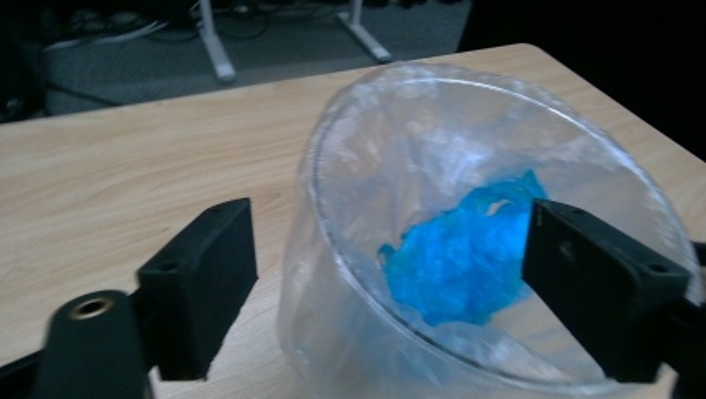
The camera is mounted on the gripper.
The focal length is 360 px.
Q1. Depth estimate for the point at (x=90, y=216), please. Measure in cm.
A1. Around 29.5 cm.

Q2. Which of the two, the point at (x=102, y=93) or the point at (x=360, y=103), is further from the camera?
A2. The point at (x=102, y=93).

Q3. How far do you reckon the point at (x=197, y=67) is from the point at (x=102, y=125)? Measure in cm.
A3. Around 133.4 cm.

